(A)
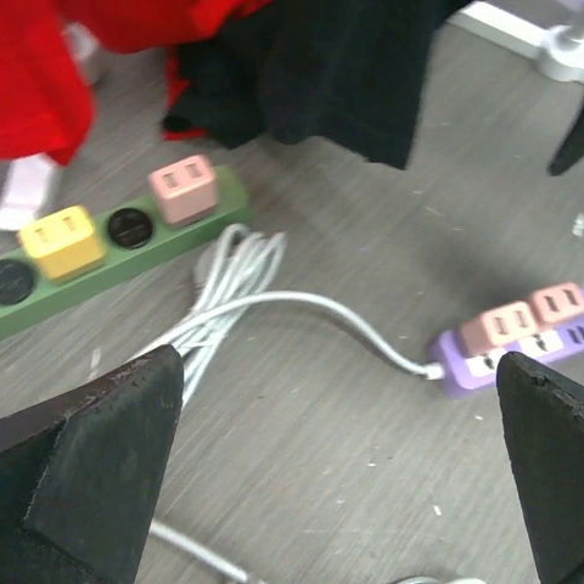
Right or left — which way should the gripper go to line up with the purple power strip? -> Right
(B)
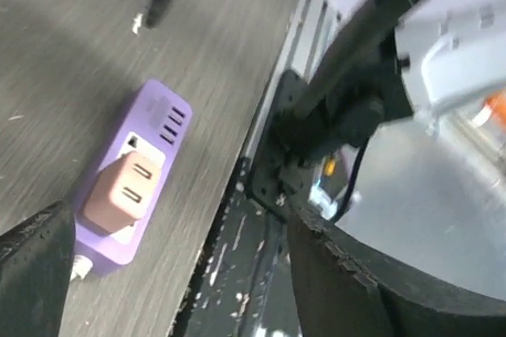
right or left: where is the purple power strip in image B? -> Left
